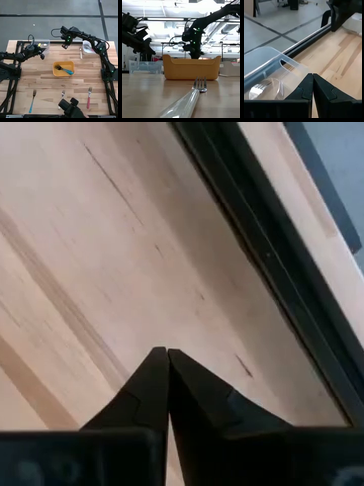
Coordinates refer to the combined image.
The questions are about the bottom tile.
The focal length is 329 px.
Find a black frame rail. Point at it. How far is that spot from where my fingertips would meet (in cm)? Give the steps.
Where the fingertips would meet: at (171, 360), depth: about 10.9 cm
Black frame rail: at (286, 274), depth: about 15.4 cm
Ahead = object depth - fingertip depth = 15.4 - 10.9 = 4.5 cm
Right of the fingertips: about 5.8 cm
Down from the fingertips: about -3.3 cm
Total distance = sqrt(ahead^2 + right^2 + down^2) = sqrt(4.5^2 + 5.8^2 + (-3.3)^2) = 8.0 cm
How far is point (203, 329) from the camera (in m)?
0.173
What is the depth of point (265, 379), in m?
0.178
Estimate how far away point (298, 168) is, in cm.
15.5
